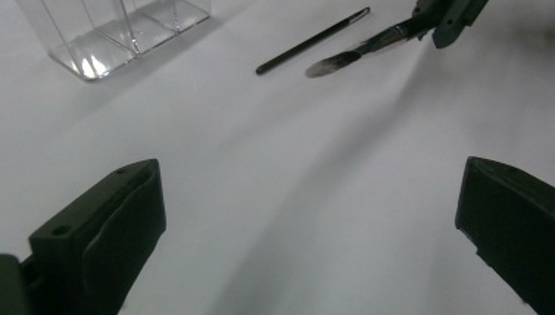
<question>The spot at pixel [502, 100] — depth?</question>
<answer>244 millimetres.</answer>
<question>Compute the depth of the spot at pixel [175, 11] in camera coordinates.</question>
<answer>251 millimetres.</answer>
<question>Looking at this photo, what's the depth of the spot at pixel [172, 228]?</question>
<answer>167 millimetres.</answer>
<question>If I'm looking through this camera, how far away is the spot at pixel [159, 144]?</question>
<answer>199 millimetres.</answer>
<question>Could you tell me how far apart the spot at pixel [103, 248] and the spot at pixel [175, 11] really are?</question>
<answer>234 millimetres.</answer>
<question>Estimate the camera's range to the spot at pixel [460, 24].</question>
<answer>197 millimetres.</answer>
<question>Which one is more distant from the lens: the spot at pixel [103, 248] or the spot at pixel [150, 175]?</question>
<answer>The spot at pixel [150, 175].</answer>
